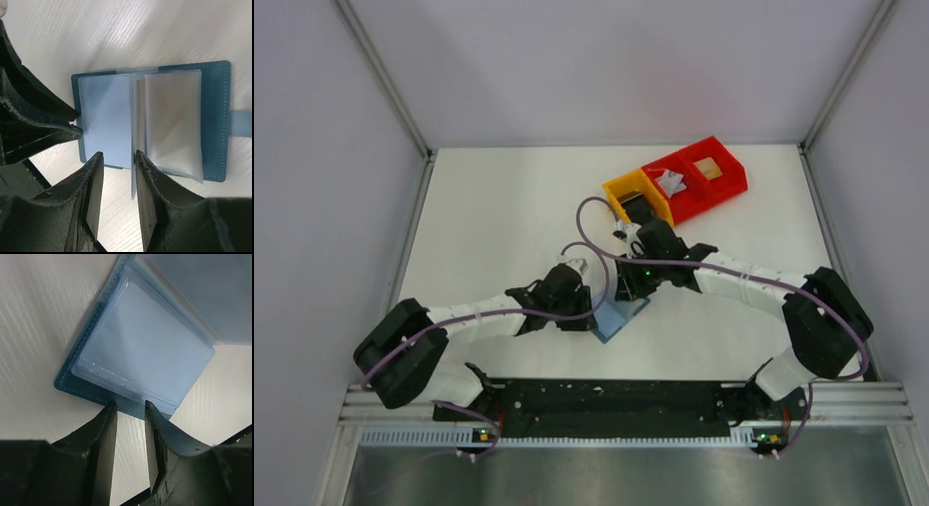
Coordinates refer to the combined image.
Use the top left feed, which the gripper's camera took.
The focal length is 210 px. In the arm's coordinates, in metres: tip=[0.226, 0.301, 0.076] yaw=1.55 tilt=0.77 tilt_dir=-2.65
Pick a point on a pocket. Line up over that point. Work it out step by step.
Pocket: at (172, 120)
Spot straight below the gripper: (146, 136)
Gap right in the picture ~ 0.024 m
Gap up in the picture ~ 0.018 m
Picture right, in the arm's axes = (cos(yaw), sin(yaw)) = (cos(1.55), sin(1.55)) = (0.021, 1.000)
Picture up, in the arm's axes = (-sin(yaw), cos(yaw)) = (-1.000, 0.021)
Move = gap right * picture right + gap up * picture up = 0.024 * (0.021, 1.000) + 0.018 * (-1.000, 0.021) = (-0.017, 0.024) m
Target = tip + move = (0.226, 0.301) + (-0.017, 0.024) = (0.209, 0.325) m
Length of the move = sqrt((-0.017)**2 + 0.024**2) = 0.029 m
Lined up already (within 0.02 m)? 0.029 >= 0.02, so no
